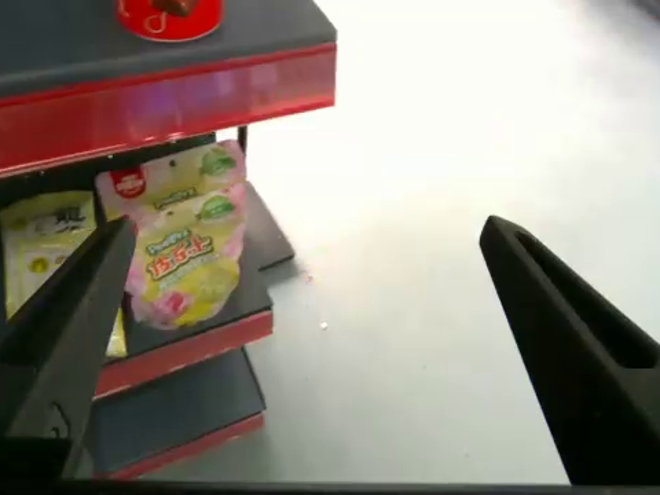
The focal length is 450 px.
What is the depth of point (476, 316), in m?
1.23
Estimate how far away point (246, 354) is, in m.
1.06
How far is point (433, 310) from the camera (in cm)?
123.1
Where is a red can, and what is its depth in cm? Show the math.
Location: (160, 19)
Endpoints: (121, 21), (222, 21)
Size in the image = 222 − 121 = 101 px
Physical size ≈ 5.9 cm
Distance = focal length × physical size / size in the image = 450 × 5.9 / 101 = 26.3 cm
